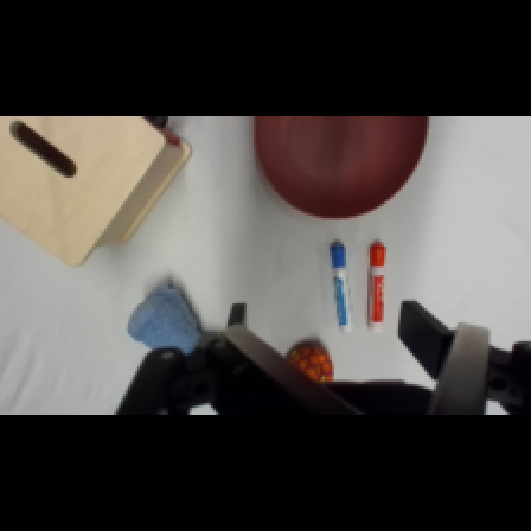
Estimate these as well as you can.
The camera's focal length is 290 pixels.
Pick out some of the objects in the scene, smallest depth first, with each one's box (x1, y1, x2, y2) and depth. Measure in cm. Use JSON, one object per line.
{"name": "wooden box", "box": [0, 116, 190, 266], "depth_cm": 25.4}
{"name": "blue cloth", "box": [128, 282, 201, 353], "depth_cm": 33.8}
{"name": "dark red bowl", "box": [256, 116, 429, 218], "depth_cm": 35.1}
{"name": "red marker", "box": [370, 244, 386, 332], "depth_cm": 37.0}
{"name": "orange patterned ball", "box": [287, 344, 334, 382], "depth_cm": 38.2}
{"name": "blue marker", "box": [332, 242, 353, 332], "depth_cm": 38.3}

